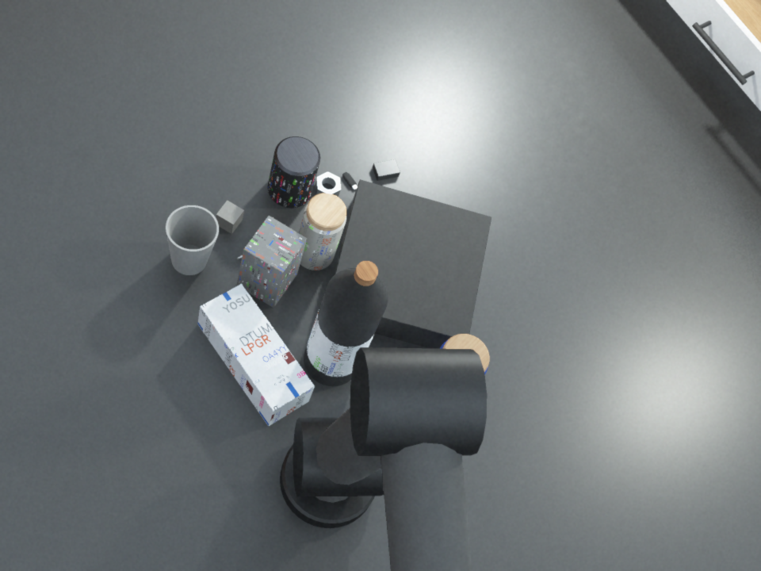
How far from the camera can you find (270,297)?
1.845m

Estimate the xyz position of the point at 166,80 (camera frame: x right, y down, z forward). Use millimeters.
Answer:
(-366, -351, 2019)

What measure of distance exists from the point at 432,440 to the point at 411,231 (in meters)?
0.774

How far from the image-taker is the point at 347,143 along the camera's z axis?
2.033 metres

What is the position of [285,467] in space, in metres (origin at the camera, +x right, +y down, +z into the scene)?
(-0.138, 0.265, 1.721)

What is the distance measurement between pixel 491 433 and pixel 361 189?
1.456ft

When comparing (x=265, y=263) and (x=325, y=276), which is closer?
(x=265, y=263)

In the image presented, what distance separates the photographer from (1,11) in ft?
6.617

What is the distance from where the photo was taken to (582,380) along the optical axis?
1.917 metres

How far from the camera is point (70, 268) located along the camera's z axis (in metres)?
1.832

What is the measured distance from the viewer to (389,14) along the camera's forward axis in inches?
85.68

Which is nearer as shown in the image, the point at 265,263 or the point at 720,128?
the point at 265,263

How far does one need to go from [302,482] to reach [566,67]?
1.009 metres

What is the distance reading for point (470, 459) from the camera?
1.819m

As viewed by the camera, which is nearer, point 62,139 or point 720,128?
point 62,139

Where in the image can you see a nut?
(328, 180)

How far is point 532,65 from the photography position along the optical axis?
218.8cm

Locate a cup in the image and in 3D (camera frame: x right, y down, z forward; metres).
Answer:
[191, 235], at (-0.299, -0.078, 1.865)

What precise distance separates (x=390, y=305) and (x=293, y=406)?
0.219 meters
